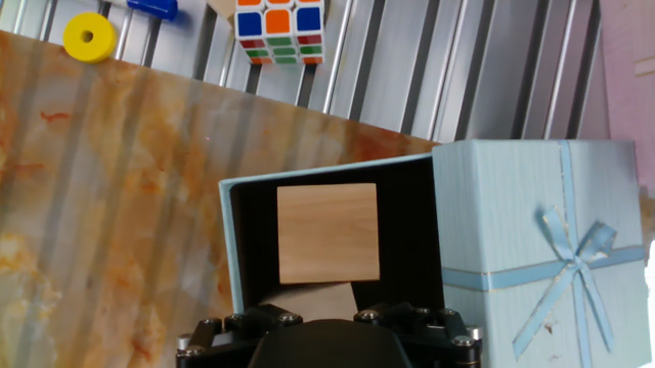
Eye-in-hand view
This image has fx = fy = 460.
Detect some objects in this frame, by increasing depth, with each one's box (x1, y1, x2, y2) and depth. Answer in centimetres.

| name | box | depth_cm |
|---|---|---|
| light blue gift box | [433, 140, 651, 368] | 25.9 |
| wooden block | [262, 283, 358, 322] | 27.4 |
| wooden block | [277, 184, 380, 284] | 27.6 |
| light blue gift box | [219, 153, 443, 313] | 28.0 |
| rubik's cube | [234, 0, 324, 64] | 28.6 |
| yellow ring | [63, 12, 117, 63] | 34.0 |

